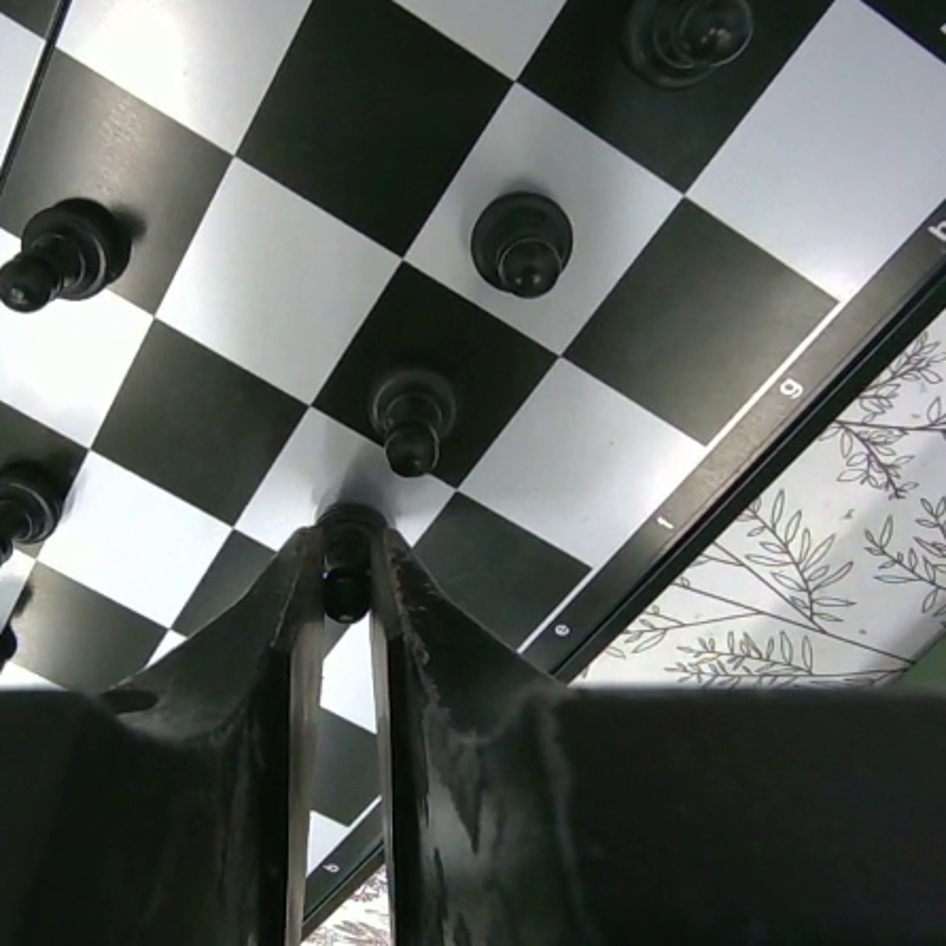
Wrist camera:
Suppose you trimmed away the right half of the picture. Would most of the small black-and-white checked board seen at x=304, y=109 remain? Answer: yes
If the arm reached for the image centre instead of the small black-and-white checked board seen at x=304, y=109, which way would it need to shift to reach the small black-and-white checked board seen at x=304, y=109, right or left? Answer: left
